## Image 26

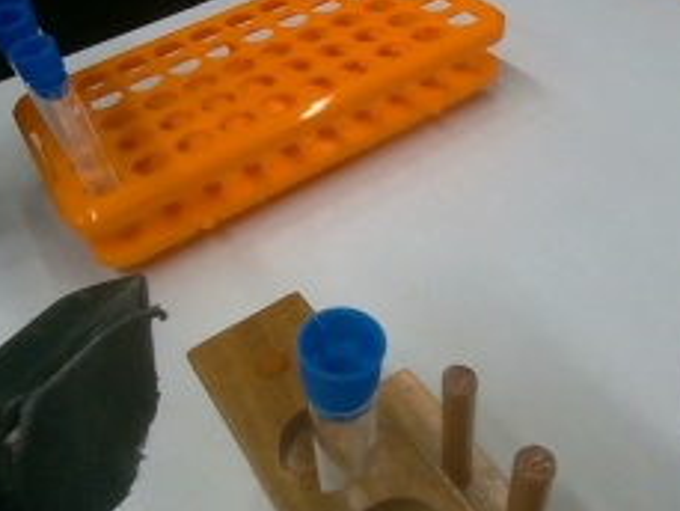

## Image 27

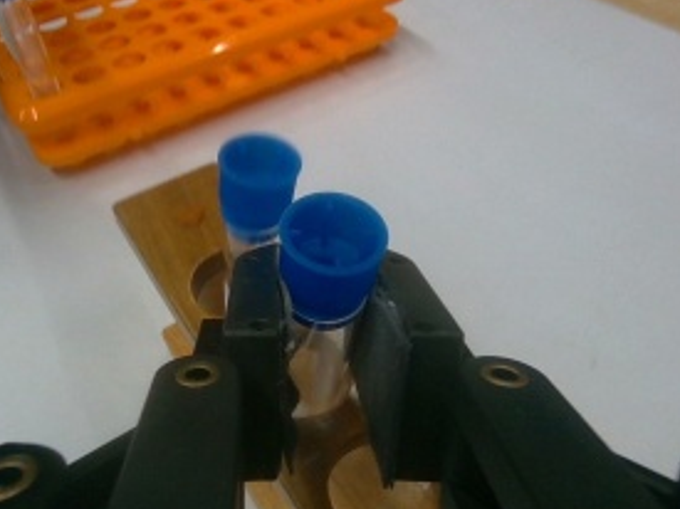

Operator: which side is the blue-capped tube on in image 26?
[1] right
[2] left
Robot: 2
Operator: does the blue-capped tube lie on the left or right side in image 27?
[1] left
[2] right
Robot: 1
